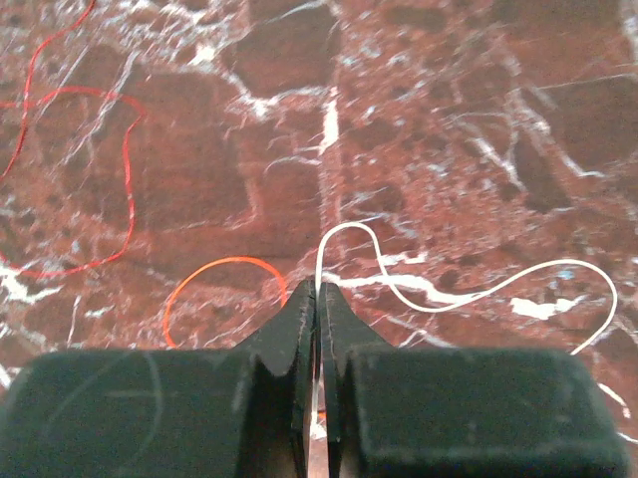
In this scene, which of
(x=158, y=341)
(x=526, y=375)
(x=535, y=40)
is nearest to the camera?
(x=526, y=375)

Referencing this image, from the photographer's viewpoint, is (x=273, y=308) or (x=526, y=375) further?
(x=273, y=308)

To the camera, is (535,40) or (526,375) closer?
(526,375)

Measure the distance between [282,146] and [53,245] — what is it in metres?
0.190

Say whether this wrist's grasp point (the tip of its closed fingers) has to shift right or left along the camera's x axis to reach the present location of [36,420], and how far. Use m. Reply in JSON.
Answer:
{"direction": "left", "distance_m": 0.017}

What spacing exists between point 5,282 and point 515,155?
15.82 inches

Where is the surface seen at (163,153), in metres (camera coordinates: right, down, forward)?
(-0.122, -0.068, 0.301)

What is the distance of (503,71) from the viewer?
0.307 meters

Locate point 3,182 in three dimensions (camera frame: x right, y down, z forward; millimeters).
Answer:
(-246, -46, 299)

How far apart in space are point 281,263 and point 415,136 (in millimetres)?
142

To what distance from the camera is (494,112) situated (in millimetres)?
304

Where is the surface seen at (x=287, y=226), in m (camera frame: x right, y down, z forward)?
(-0.026, -0.012, 0.296)

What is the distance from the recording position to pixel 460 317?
0.951ft

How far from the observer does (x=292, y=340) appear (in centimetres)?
8.7

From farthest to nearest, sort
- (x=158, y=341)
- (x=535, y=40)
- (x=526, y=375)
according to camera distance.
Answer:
1. (x=535, y=40)
2. (x=158, y=341)
3. (x=526, y=375)

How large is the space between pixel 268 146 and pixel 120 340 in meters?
0.183

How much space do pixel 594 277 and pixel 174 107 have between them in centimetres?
34.8

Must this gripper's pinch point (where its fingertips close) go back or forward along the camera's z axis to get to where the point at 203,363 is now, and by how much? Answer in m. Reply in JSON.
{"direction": "back", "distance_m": 0.116}

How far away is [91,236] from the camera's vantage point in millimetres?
296

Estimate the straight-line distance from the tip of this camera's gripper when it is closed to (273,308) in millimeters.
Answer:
148

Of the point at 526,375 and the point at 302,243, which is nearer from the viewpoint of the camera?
the point at 526,375

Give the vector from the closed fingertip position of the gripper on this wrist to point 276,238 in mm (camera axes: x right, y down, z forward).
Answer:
(-28, -21, 147)

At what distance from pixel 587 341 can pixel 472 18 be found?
0.266 metres

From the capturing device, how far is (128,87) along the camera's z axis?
30.6 centimetres

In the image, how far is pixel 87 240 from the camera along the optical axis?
0.296 m

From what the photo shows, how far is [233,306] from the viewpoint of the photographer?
29.1 cm

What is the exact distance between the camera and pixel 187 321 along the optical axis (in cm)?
29.0
